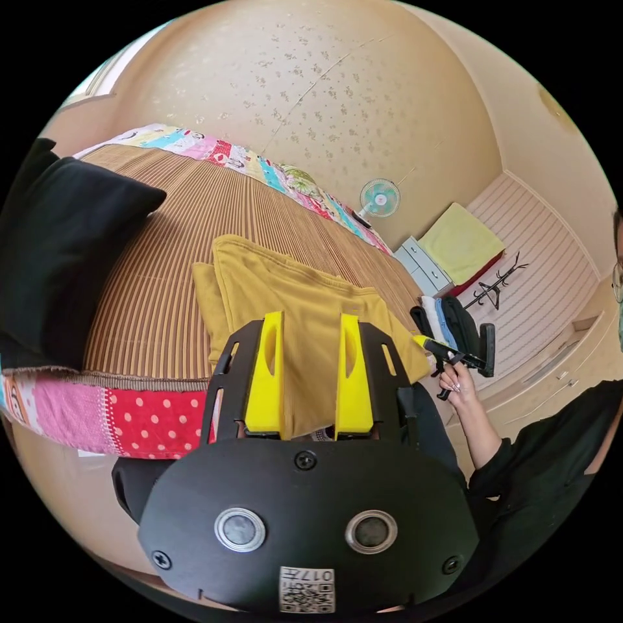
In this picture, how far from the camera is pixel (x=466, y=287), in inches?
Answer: Around 95.2 in.
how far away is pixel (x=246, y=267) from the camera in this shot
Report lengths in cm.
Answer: Around 29.6 cm.
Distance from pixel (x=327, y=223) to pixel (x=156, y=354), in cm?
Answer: Around 115.3 cm.
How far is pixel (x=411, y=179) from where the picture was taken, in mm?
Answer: Around 1871 mm.
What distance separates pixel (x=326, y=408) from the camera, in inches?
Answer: Around 11.6 in.
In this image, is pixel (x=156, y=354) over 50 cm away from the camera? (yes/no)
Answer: No.
